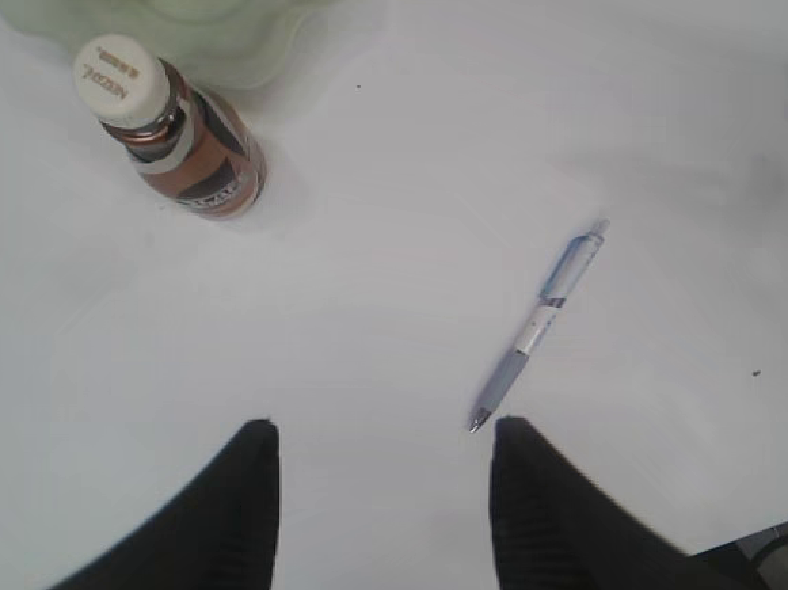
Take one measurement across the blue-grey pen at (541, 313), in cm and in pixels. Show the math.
True size ≈ 14.8 cm
Edges: (469, 427), (601, 220)
Size in pixels = √((601 − 469)² + (427 − 220)²) = 246 px
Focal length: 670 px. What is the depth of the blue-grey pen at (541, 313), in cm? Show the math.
Distance = focal length × true size ÷ size in pixels = 670 × 14.8 ÷ 246 = 40.3 cm
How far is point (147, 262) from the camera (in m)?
0.409
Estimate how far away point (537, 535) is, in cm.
9.2
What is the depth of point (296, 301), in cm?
40.7
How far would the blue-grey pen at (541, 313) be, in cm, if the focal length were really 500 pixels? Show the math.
Distance = focal length × true size ÷ size in pixels = 500 × 14.8 ÷ 246 = 30.1 cm
